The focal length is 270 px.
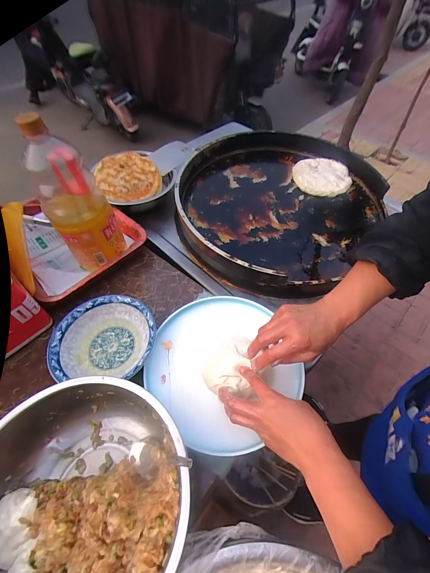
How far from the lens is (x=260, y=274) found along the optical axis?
1.753 ft

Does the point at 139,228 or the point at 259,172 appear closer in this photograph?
the point at 139,228

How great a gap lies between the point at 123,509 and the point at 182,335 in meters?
0.250

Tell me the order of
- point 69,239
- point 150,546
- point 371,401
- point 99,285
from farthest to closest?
1. point 371,401
2. point 99,285
3. point 69,239
4. point 150,546

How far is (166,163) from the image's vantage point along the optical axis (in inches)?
31.02

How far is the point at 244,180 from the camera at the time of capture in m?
0.781

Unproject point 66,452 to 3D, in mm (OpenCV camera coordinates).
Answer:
(-222, 248, 398)

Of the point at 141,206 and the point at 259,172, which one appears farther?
the point at 259,172

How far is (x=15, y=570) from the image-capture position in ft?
1.003

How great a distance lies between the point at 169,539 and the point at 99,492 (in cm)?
9.9

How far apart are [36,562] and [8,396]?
0.244 m

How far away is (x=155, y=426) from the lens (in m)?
0.403

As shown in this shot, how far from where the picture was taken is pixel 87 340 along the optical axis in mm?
492

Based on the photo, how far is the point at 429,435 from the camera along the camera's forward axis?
0.330 m

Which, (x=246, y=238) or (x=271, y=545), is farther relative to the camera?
(x=246, y=238)

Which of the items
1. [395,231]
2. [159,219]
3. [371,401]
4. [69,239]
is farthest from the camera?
[371,401]

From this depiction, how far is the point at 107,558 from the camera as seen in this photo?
291 millimetres

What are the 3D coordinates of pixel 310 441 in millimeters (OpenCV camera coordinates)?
(108, 175, 300)

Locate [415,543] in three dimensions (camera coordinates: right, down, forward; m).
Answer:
(0.162, 0.207, 0.215)

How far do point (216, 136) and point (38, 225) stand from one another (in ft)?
2.304

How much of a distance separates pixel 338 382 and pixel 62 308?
3.518 ft

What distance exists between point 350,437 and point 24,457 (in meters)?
0.927

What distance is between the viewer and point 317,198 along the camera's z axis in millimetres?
733
